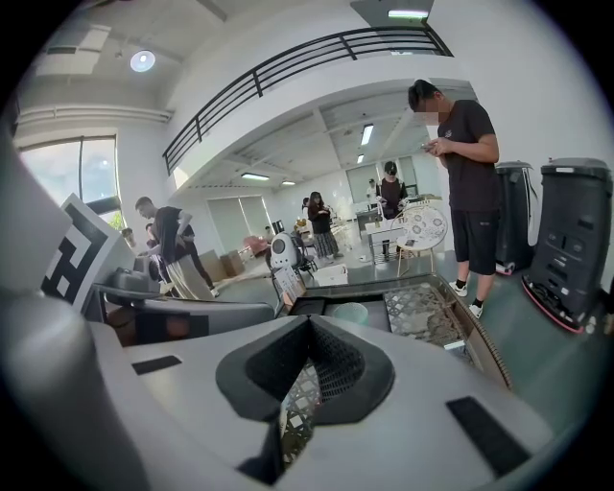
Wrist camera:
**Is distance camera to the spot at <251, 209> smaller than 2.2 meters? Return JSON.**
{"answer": false}

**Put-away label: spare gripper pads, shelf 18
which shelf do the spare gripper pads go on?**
shelf 18

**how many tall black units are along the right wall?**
two

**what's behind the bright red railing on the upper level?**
the railing is black, not red

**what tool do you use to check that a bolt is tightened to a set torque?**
a torque wrench

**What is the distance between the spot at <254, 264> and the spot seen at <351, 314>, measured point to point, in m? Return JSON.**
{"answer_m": 4.43}

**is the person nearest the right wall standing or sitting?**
standing

